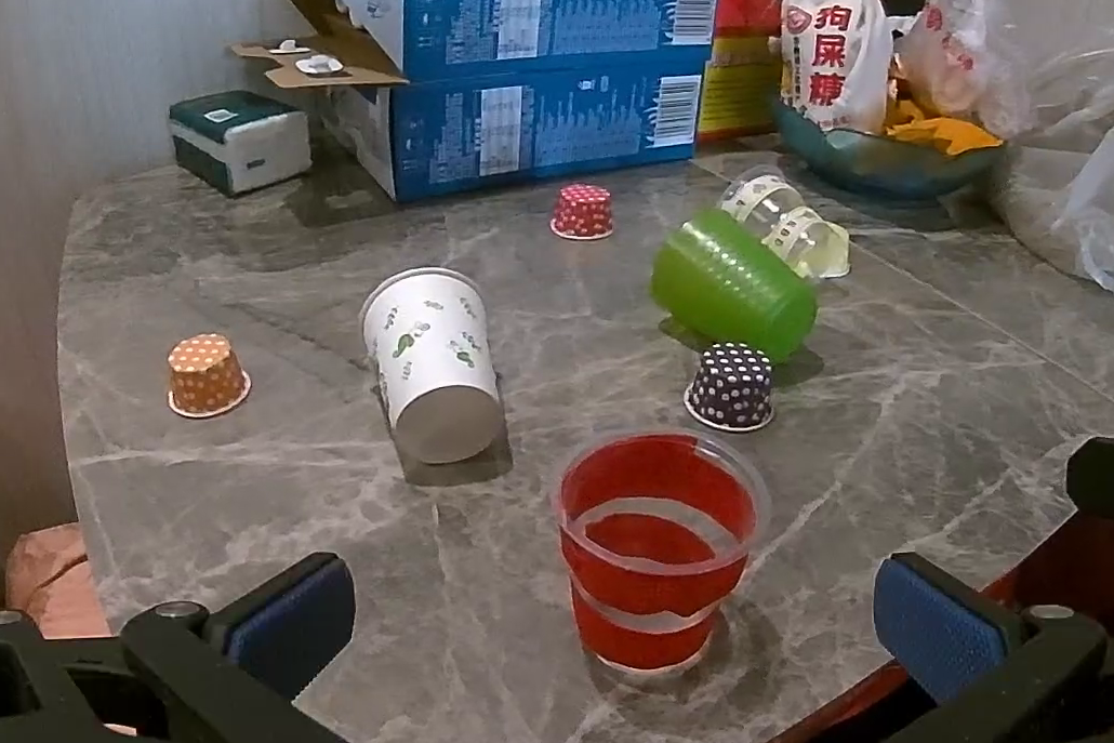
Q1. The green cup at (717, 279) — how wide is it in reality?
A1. 6.4cm wide.

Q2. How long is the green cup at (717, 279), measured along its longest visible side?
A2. Maybe 10.0cm.

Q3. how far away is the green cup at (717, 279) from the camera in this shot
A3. Maybe 45.7cm.

